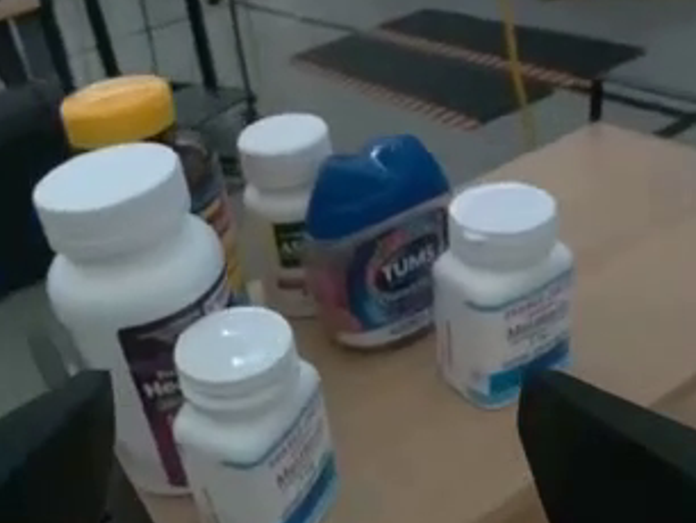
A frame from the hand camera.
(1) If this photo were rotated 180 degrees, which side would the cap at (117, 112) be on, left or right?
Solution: right
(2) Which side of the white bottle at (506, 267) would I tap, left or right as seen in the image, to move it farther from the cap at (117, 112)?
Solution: left
